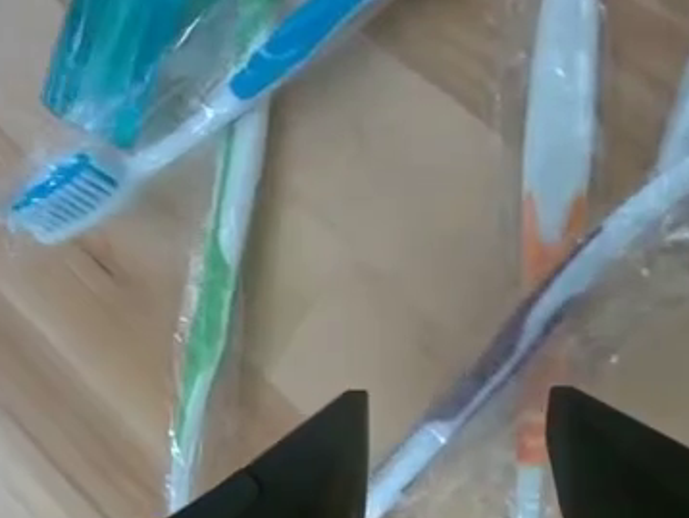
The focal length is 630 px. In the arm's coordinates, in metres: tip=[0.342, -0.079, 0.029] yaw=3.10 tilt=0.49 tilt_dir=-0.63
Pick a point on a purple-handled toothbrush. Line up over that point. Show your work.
Purple-handled toothbrush: pixel (482, 384)
Going straight down, the gripper lands at: (495, 389)
Offset right in the picture ≈ -0.003 m
Offset up in the picture ≈ 0.001 m
Picture right, in the arm's axes = (cos(yaw), sin(yaw)) = (cos(3.10), sin(3.10)) = (-0.999, 0.042)
Picture up, in the arm's axes = (-sin(yaw), cos(yaw)) = (-0.042, -0.999)
Move = offset right · picture right + offset up · picture up = -0.003 · (-0.999, 0.042) + 0.001 · (-0.042, -0.999) = (0.003, -0.001) m
Target = tip + move = (0.342, -0.079) + (0.003, -0.001) = (0.345, -0.080) m
Distance to move = √(0.003² + (-0.001)²) = 0.003 m
Lined up before the move (within 0.02 m)? 0.003 < 0.02, so yes
